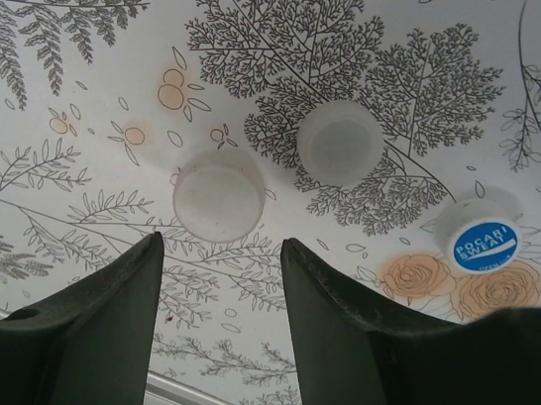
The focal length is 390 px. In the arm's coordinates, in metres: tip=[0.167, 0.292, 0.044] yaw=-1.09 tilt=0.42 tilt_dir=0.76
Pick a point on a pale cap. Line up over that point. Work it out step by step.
Pale cap: pixel (219, 196)
Where the gripper would land: (228, 214)
Gap right in the image ≈ -0.004 m
Gap up in the image ≈ 0.007 m
Image right, in the arm's axes = (cos(yaw), sin(yaw)) = (cos(-1.09), sin(-1.09)) = (0.462, -0.887)
Image up, in the arm's axes = (-sin(yaw), cos(yaw)) = (0.887, 0.462)
Move = gap right * image right + gap up * image up = -0.004 * (0.462, -0.887) + 0.007 * (0.887, 0.462) = (0.004, 0.007) m
Target = tip + move = (0.167, 0.292) + (0.004, 0.007) = (0.171, 0.299) m
Length of the move = sqrt(0.004^2 + 0.007^2) = 0.008 m
Lined up before moving (within 0.02 m)? 0.008 < 0.02, so yes
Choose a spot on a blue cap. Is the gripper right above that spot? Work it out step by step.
Blue cap: pixel (484, 245)
Where the gripper would land: (228, 214)
Gap right in the image ≈ 0.106 m
Gap up in the image ≈ -0.006 m
Image right, in the arm's axes = (cos(yaw), sin(yaw)) = (cos(-1.09), sin(-1.09)) = (0.462, -0.887)
Image up, in the arm's axes = (-sin(yaw), cos(yaw)) = (0.887, 0.462)
Move = gap right * image right + gap up * image up = 0.106 * (0.462, -0.887) + (-0.006) * (0.887, 0.462) = (0.044, -0.097) m
Target = tip + move = (0.167, 0.292) + (0.044, -0.097) = (0.211, 0.195) m
Length of the move = sqrt(0.044^2 + (-0.097)^2) = 0.107 m
Lined up (within 0.02 m)? 0.107 >= 0.02, so no
